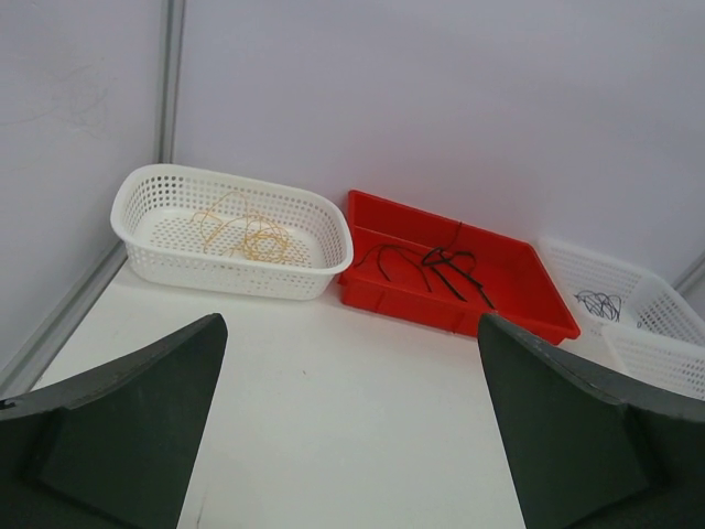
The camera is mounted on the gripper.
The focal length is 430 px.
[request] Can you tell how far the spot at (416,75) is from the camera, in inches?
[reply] It's roughly 30.2 in from the lens.
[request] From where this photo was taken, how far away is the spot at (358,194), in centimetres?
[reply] Approximately 89.3 cm.
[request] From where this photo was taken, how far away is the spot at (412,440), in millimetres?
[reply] Roughly 565 mm from the viewpoint.
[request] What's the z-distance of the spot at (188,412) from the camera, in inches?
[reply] About 4.6 in from the camera.
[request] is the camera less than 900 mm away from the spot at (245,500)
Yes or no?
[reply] Yes
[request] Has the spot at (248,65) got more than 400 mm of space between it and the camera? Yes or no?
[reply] Yes
